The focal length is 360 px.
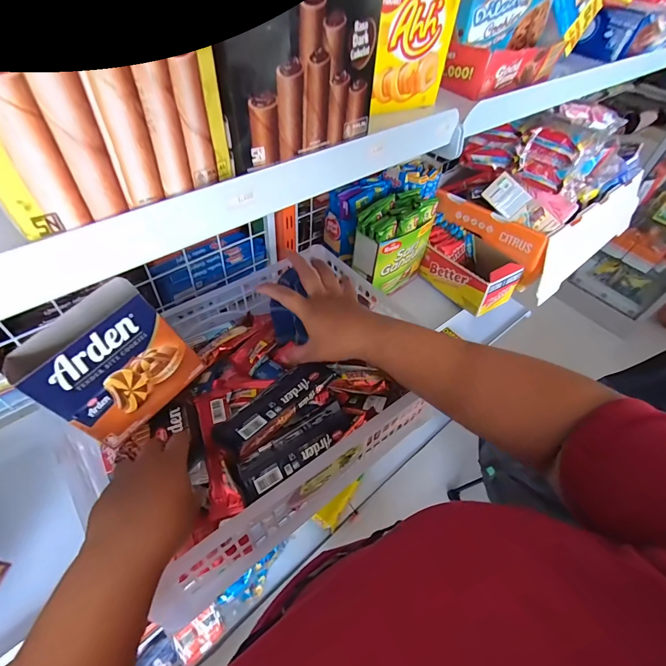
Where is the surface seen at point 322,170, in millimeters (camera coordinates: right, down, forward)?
(-7, -115, 255)

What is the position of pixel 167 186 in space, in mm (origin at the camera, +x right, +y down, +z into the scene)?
(-88, -78, 192)

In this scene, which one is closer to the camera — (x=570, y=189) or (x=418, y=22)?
(x=418, y=22)

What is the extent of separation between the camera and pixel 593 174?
73.5cm

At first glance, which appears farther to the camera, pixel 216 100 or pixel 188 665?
pixel 188 665

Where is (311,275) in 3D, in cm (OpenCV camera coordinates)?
(-2.7, -7.2, 44.9)

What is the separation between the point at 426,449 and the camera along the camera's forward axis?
4.532 ft

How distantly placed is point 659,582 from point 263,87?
31.1 cm

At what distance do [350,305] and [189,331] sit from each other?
266 millimetres

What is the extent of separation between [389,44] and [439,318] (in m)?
0.57

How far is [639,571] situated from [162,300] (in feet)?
2.13

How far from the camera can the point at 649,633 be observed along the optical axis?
15.5 cm

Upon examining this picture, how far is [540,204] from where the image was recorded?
715mm

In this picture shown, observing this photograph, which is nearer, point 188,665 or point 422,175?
point 422,175

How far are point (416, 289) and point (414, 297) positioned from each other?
0.02 metres

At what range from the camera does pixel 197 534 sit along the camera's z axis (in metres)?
0.41

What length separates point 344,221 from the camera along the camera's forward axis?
66.7 centimetres

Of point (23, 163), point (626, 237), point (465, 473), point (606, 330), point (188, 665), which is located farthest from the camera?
point (606, 330)

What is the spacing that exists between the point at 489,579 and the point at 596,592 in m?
0.07

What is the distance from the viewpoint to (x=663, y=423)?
0.904 feet

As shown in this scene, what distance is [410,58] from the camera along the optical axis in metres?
0.31

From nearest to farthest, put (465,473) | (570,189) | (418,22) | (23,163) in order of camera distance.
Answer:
(23,163), (418,22), (570,189), (465,473)

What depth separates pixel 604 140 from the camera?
0.64 m
